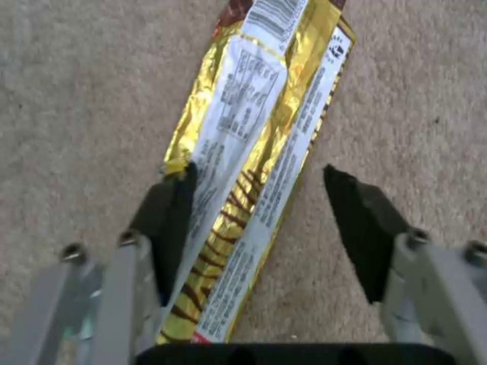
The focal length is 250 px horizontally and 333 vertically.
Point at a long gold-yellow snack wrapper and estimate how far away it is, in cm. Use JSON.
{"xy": [252, 66], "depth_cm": 12.3}
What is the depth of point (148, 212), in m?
0.084
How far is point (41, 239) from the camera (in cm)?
11.1
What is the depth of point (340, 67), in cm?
14.0
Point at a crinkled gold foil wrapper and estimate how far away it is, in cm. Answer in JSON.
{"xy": [307, 48], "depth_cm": 13.0}
